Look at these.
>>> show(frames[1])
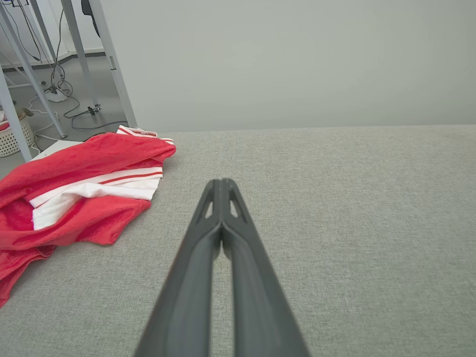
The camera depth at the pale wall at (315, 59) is 0.577 meters.
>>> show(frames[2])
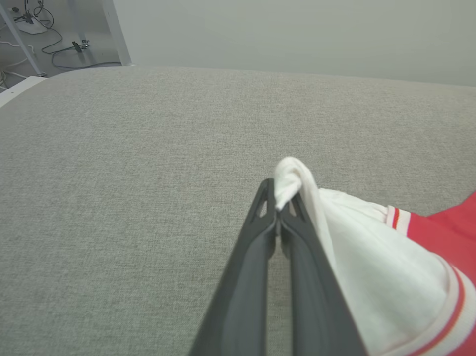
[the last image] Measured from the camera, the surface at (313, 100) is 0.298 meters away.
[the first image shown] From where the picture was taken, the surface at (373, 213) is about 0.282 meters away.
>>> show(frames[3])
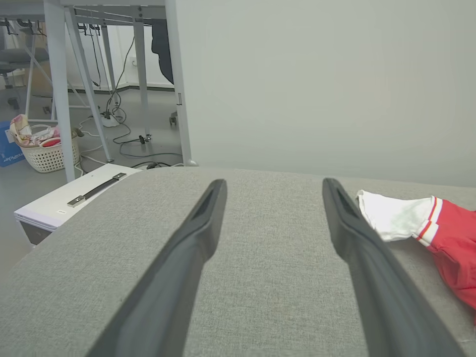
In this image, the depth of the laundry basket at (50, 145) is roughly 1.209 meters.
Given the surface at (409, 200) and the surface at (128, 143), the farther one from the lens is the surface at (128, 143).
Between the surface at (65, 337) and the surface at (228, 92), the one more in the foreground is the surface at (65, 337).
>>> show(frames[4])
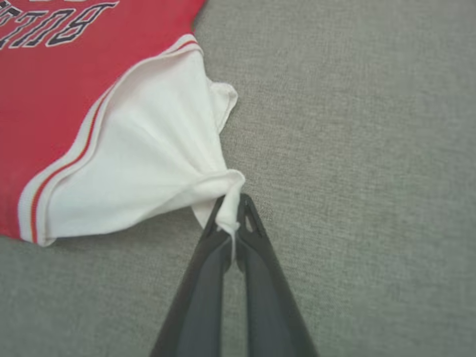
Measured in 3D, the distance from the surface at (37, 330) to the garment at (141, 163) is 0.096 meters.
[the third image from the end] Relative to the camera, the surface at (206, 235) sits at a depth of 0.182 meters.
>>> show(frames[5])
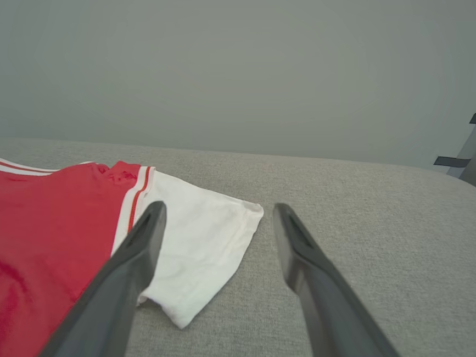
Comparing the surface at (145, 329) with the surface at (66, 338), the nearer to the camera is the surface at (66, 338).
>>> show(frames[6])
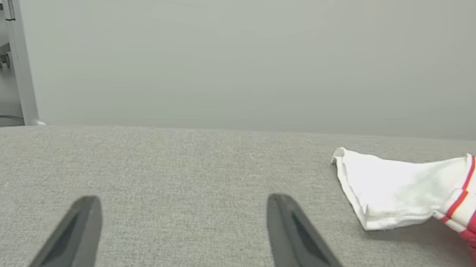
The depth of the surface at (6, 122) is 1.269 meters.
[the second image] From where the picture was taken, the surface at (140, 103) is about 0.296 meters away.
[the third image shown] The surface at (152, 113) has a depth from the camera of 2.185 meters.
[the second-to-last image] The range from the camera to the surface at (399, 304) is 0.196 meters.
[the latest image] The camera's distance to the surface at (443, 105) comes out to 0.722 meters.
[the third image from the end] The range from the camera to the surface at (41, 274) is 0.119 meters.
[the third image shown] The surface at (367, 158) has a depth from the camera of 0.649 meters.
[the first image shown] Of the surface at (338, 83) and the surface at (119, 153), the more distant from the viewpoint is the surface at (338, 83).
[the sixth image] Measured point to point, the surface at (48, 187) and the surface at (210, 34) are 0.402 meters apart.
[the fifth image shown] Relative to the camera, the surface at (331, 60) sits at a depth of 0.482 meters.
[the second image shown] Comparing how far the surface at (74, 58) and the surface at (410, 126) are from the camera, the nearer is the surface at (410, 126).
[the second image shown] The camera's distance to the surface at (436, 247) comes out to 0.153 meters.
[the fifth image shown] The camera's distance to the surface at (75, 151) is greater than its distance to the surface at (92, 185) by 0.086 meters.
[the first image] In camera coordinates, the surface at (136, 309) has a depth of 0.207 meters.
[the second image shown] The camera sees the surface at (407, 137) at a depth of 0.245 meters.
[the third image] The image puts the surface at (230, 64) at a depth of 0.621 meters.
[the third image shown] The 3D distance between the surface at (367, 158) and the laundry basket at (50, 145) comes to 1.380 meters.
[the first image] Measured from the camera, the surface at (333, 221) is 0.274 meters away.
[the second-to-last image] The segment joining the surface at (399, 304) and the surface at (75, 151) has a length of 0.380 meters.
